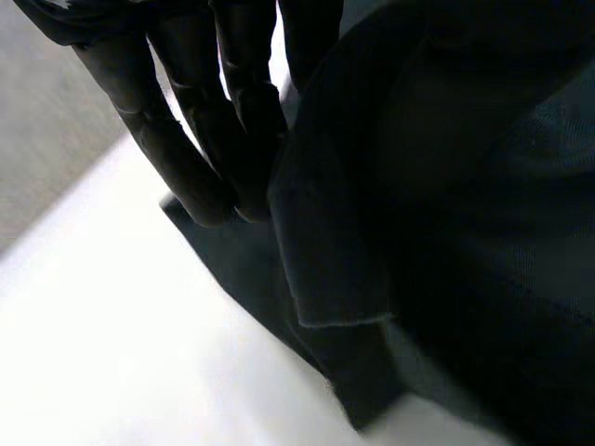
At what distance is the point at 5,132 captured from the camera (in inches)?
19.26

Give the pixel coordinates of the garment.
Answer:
[446, 252]

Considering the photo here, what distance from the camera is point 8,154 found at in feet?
1.640

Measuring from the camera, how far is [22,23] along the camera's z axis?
0.459 metres

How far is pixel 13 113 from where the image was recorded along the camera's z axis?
487 millimetres

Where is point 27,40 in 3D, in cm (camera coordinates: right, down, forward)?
(-34.9, -24.0, 46.7)

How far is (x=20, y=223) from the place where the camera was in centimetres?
53.8

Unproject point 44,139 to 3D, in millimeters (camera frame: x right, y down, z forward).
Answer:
(-364, -124, 517)

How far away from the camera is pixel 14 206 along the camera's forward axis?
526mm

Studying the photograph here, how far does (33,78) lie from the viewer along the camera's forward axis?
48.4 centimetres

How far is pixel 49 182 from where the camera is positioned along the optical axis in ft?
1.774
